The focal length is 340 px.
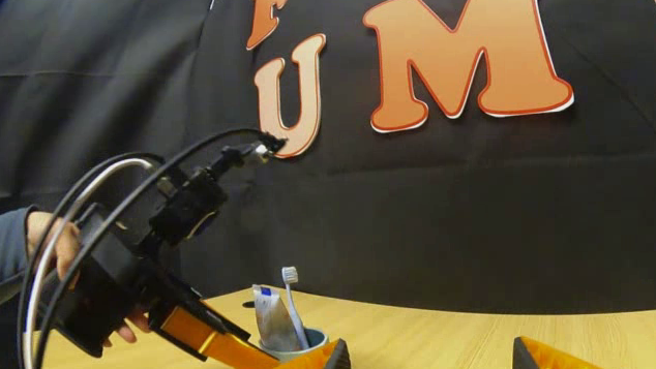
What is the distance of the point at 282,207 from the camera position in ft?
2.95

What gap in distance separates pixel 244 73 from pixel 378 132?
62.3 cm

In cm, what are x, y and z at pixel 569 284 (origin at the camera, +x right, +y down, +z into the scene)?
(38.6, 19.0, 41.3)

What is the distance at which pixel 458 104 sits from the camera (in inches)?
20.95

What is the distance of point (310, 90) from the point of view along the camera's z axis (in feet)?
2.65

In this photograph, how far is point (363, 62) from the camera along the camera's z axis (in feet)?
2.25

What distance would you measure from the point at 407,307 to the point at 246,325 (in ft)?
1.25

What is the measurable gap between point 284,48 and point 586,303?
3.320 feet

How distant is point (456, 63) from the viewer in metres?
0.53

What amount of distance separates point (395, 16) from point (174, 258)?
1170 millimetres

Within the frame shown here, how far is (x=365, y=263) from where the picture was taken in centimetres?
71.3

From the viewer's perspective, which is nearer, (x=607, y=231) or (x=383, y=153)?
(x=607, y=231)

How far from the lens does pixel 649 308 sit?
307 millimetres

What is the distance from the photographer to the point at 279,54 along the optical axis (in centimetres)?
90.8

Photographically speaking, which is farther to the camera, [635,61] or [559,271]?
[559,271]

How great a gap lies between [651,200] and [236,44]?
1289 mm

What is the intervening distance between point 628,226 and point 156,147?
1.42m

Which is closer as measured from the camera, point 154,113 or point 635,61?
point 635,61

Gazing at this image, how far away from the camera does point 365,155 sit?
0.69m

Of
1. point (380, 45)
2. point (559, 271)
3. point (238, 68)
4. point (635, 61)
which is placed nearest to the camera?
point (635, 61)

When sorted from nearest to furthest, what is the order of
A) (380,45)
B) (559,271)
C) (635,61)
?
(635,61), (559,271), (380,45)

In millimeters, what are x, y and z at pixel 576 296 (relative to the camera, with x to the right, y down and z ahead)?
(398, 213, 403)

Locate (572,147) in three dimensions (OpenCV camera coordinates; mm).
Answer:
(366, -72, 402)
